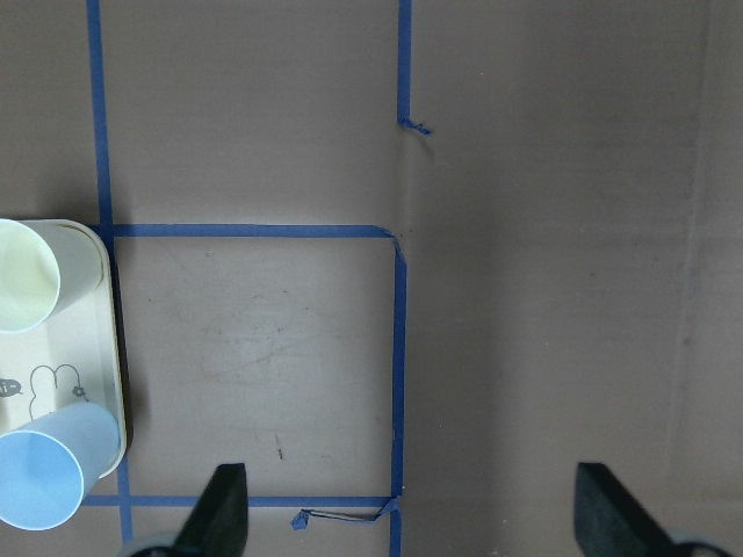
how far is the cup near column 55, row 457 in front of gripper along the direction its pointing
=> 27.4 centimetres.
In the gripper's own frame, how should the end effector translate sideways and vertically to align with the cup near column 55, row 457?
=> Left: 28.1 centimetres, then down: 12.3 centimetres.
